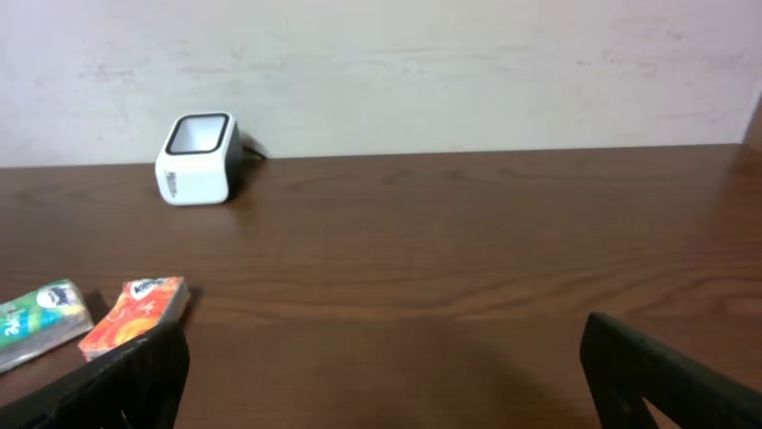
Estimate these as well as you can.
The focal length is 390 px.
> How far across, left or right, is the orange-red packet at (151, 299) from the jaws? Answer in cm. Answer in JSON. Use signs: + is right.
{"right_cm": -18.1}
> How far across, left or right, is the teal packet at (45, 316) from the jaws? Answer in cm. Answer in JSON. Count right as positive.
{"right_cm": -25.9}
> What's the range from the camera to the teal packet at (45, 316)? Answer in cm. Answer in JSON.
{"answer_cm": 29.8}
